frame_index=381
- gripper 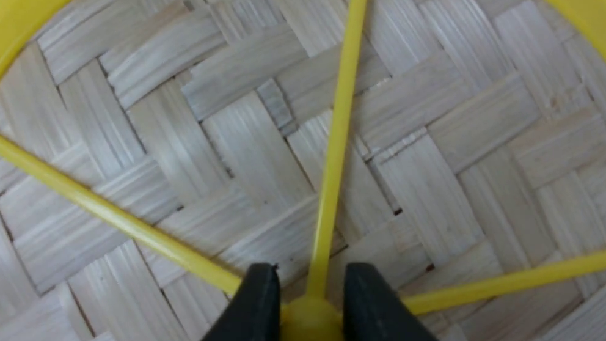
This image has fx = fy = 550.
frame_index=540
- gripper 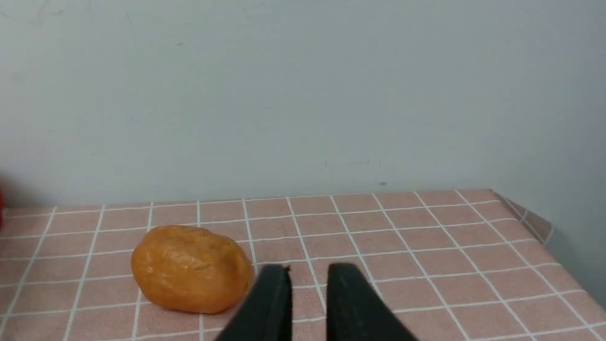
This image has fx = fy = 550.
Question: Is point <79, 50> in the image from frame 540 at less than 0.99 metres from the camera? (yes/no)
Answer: yes

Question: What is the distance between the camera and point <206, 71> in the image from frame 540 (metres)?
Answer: The distance between the lens and point <206, 71> in the image from frame 540 is 0.551 metres.

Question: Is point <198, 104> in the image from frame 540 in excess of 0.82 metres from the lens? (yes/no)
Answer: no

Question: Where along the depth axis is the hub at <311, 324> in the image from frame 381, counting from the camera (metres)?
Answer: The camera sees the hub at <311, 324> in the image from frame 381 at a depth of 0.107 metres.

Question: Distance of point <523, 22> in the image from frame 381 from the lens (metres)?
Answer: Seen from the camera, point <523, 22> in the image from frame 381 lies at a depth of 0.144 metres.

